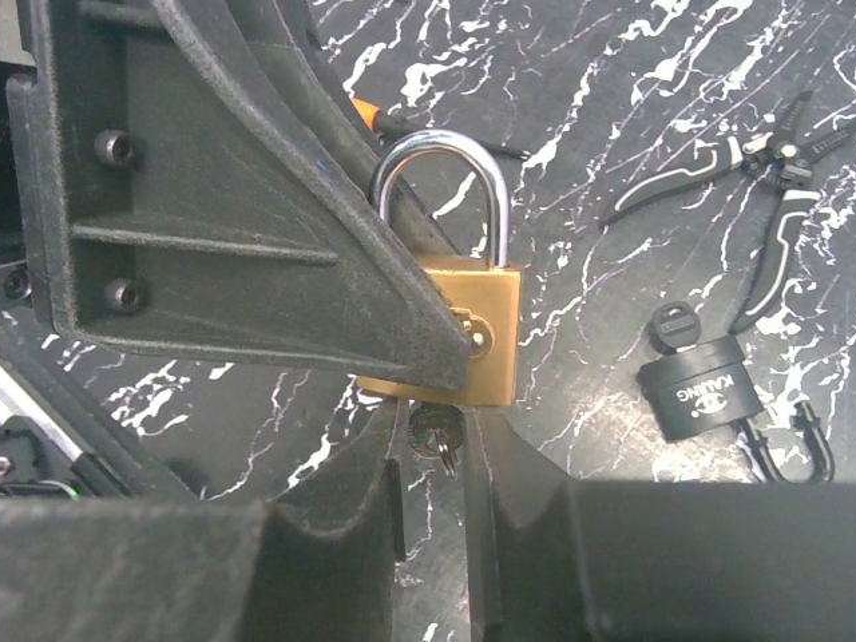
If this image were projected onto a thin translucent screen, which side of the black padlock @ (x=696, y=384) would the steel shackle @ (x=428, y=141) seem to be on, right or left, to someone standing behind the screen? right
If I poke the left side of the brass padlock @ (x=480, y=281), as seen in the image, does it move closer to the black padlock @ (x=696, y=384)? yes
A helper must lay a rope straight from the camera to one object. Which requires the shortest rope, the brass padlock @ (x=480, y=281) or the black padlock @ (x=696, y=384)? the brass padlock
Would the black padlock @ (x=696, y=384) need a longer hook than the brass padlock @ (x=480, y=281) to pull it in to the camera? yes
